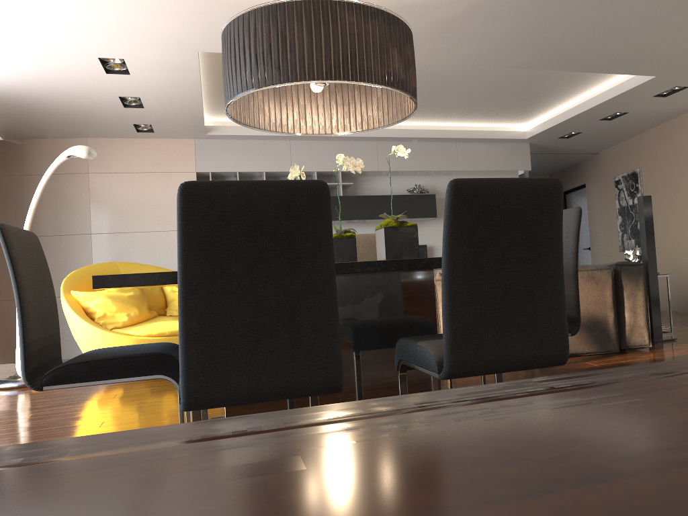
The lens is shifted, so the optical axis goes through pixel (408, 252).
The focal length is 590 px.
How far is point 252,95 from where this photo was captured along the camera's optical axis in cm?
224

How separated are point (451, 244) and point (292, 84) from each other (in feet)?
3.08

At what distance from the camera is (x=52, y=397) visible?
4.16 m

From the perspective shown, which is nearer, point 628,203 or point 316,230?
point 316,230

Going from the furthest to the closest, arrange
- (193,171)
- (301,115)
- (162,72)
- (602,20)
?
(193,171), (162,72), (602,20), (301,115)

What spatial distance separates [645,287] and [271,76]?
3.54 m

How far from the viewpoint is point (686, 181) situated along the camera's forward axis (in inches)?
292

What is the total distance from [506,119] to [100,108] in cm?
480

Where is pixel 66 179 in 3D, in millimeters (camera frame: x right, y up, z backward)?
(-3890, 822, -6707)

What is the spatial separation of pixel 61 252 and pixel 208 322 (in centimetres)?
623

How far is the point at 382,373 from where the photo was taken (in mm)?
2471

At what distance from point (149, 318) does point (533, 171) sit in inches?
310

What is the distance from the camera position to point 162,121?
20.7 feet

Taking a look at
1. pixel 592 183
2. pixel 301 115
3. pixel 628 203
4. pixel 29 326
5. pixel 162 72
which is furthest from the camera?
pixel 592 183

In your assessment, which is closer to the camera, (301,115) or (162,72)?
(301,115)

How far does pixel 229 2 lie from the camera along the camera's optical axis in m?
3.75

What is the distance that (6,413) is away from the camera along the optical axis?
145 inches

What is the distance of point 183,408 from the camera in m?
1.47

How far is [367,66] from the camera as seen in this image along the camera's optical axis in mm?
2168

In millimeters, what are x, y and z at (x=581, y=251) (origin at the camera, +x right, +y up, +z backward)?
(3099, 9, -10619)

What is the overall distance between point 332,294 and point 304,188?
29 centimetres

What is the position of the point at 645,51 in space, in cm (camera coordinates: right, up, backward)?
(204, 173, -510)

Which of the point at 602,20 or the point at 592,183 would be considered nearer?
the point at 602,20
